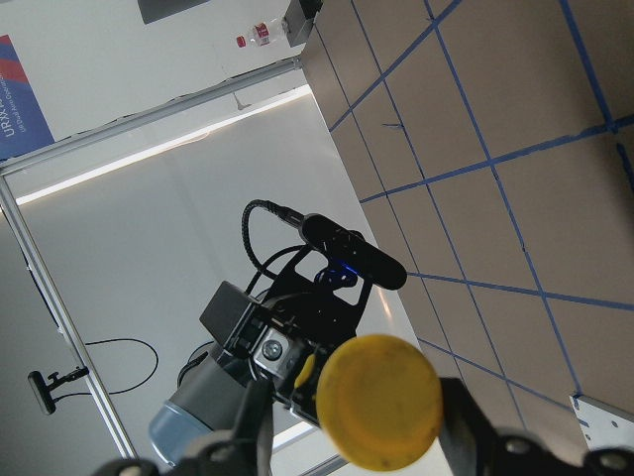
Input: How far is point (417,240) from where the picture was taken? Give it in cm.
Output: The camera is 115.7 cm from point (417,240).
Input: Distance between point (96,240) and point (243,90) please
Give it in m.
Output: Approximately 1.038 m.
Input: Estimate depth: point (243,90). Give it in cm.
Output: I'd say 147.6 cm.
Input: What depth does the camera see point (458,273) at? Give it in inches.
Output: Point (458,273) sits about 40.5 in away.
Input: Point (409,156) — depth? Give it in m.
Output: I'd say 1.007 m.
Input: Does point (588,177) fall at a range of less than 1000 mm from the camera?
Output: Yes
